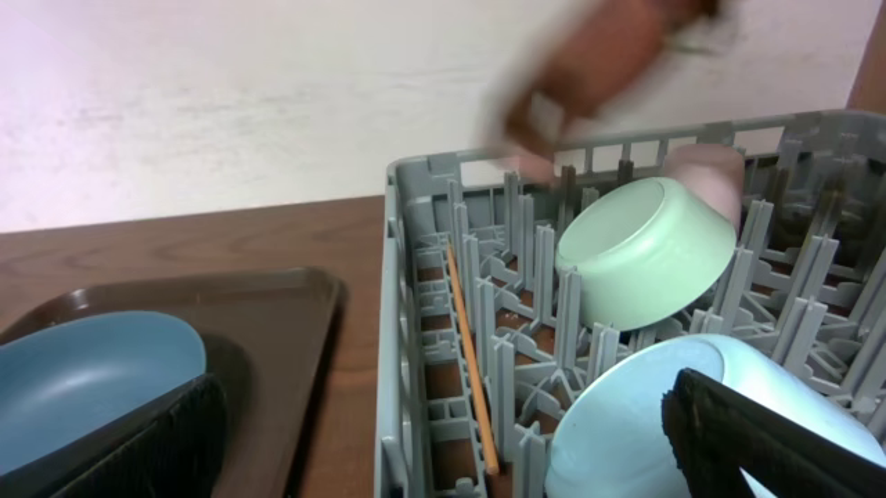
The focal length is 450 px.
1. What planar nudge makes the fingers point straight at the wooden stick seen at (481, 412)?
2.5 centimeters to the right and 13.7 centimeters down, then it's aligned.
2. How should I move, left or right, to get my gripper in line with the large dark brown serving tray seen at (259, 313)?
Going by the photo, left.
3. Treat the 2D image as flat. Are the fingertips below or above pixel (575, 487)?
The fingertips appear above pixel (575, 487) in the 2D image.
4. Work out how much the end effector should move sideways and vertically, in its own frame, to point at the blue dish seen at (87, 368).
The sideways and vertical offset from the gripper's axis to the blue dish seen at (87, 368) is 27.0 centimeters to the left and 15.5 centimeters down.
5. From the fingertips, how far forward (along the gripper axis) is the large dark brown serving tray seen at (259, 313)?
Approx. 28.7 centimeters.
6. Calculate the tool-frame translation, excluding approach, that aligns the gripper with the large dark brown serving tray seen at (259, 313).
In the tool frame, pointing the fingers straight at the large dark brown serving tray seen at (259, 313) calls for a shift of 17.2 centimeters to the left and 16.2 centimeters down.
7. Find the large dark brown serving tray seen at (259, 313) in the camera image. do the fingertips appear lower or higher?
In the camera image, the fingertips appear lower than the large dark brown serving tray seen at (259, 313).
